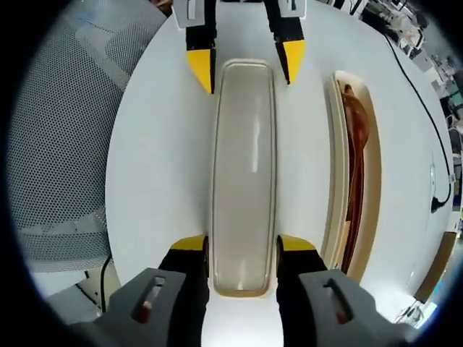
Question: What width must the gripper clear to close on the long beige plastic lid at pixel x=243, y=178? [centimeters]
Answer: 5.1 cm

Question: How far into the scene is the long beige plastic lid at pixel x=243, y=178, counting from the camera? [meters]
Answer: 0.125 m

